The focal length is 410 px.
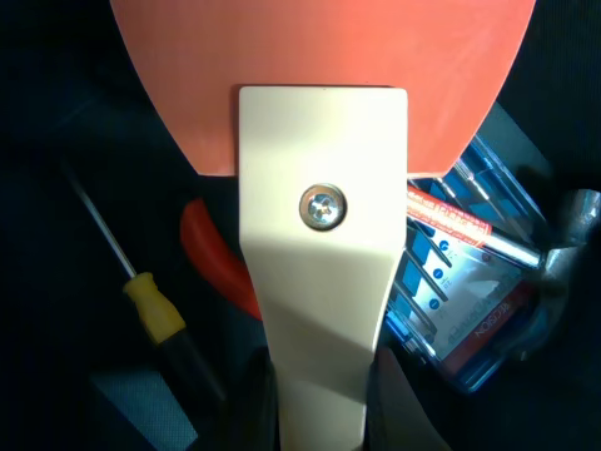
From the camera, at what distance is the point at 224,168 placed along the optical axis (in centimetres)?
7.6

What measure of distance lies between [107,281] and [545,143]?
18.0 cm

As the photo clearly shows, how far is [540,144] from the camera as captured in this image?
0.17 meters

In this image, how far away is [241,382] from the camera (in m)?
0.07

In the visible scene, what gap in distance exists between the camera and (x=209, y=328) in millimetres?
150

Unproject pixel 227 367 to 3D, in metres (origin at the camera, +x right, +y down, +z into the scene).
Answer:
(-0.026, 0.052, 0.149)

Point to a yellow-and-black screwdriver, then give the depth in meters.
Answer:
(148, 307), 0.141 meters

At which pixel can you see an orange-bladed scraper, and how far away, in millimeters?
[322,75], 70 millimeters

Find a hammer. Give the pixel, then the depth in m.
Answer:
(566,238), 0.137 m

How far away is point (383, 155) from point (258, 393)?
0.05 metres

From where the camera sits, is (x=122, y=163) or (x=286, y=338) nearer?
(x=286, y=338)

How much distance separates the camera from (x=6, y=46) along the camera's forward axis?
0.11 meters

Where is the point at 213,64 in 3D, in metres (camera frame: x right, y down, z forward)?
(-0.015, -0.027, 0.070)

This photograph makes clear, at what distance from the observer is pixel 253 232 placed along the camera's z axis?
0.241ft

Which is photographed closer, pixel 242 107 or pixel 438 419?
pixel 242 107

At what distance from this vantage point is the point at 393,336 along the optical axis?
147 millimetres

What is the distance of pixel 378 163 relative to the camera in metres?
0.07

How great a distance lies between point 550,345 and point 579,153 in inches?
2.99

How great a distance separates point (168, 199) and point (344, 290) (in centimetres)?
10.0
